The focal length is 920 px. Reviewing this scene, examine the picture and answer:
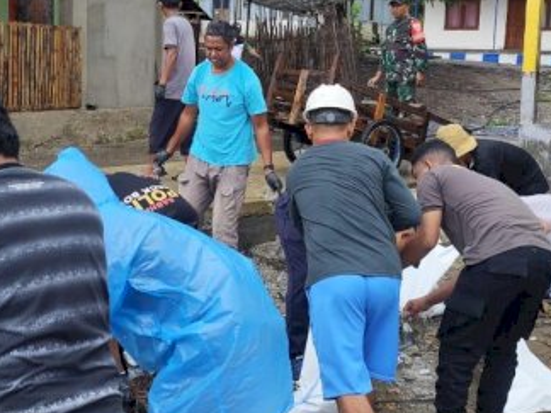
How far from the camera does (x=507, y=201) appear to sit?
4.22 meters

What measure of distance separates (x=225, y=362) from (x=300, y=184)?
126cm

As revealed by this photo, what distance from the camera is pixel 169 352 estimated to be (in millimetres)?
2603

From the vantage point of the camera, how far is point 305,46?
11711 mm

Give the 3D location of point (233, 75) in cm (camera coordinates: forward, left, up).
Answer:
(574, 27, 83)

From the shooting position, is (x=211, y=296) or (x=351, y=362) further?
(x=351, y=362)

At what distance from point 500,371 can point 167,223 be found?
2.23 m

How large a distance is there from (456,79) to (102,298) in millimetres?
19018

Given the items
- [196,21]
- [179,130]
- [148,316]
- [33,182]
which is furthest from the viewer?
[196,21]

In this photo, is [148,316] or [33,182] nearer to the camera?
[33,182]

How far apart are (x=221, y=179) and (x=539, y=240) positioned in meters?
2.33

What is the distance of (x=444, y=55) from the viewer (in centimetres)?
3009

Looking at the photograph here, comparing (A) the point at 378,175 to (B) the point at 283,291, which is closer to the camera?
(A) the point at 378,175

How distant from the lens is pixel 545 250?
13.5ft

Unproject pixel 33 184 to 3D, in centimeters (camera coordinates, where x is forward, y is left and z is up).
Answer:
(196, 53, 5)

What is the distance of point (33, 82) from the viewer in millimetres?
10514

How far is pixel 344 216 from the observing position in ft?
11.8

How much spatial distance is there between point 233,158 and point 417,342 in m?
1.65

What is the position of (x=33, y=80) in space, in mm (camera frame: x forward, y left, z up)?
(10506, 2832, 1470)

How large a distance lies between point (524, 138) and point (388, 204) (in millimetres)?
5644

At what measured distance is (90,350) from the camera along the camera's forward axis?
6.65ft

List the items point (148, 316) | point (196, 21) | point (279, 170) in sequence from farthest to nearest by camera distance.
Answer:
point (196, 21)
point (279, 170)
point (148, 316)

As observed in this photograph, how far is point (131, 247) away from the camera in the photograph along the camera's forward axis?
8.03 ft
